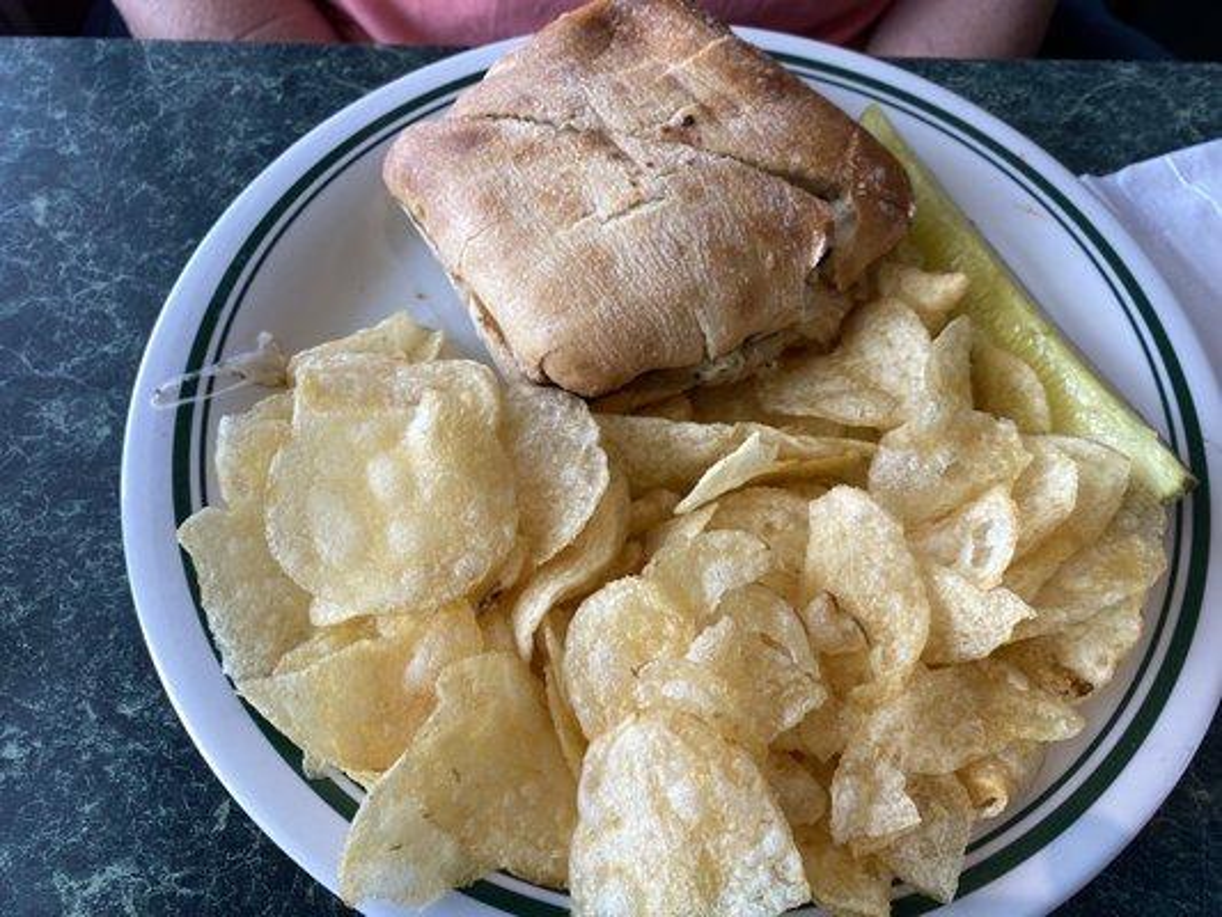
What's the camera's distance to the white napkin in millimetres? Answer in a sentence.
Its depth is about 494 mm.

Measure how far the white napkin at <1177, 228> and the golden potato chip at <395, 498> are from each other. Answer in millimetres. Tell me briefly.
About 216 mm, straight-line.

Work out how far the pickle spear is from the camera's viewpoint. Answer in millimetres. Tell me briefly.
Roughly 451 mm.

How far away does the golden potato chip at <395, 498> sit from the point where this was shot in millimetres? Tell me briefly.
Roughly 405 mm.

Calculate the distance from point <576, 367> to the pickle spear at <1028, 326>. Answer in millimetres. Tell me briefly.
Straight line: 106 mm.

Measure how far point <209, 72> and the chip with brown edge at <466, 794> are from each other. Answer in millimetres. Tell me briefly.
Roughly 232 mm in a straight line.

